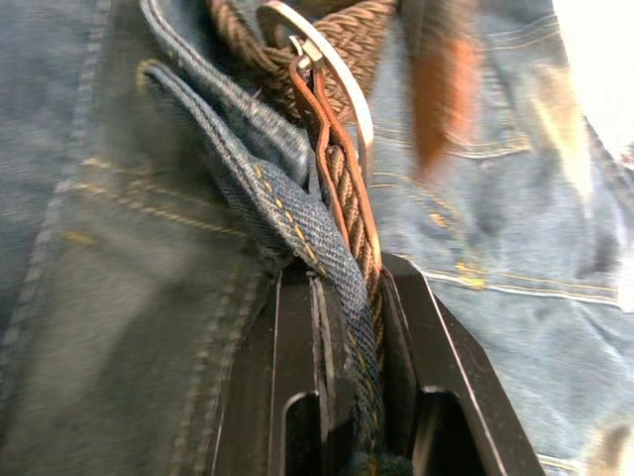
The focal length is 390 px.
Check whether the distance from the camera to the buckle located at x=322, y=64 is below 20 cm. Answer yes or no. Yes.
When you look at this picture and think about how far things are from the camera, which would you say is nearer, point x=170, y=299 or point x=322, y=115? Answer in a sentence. The nearer one is point x=322, y=115.
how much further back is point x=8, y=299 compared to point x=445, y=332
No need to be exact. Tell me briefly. About 4 cm.
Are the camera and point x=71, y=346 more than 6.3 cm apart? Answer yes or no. Yes.
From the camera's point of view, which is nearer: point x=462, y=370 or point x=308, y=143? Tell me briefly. Point x=462, y=370, it seems.
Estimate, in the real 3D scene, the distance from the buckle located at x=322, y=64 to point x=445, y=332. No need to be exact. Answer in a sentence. They're about 7 cm apart.
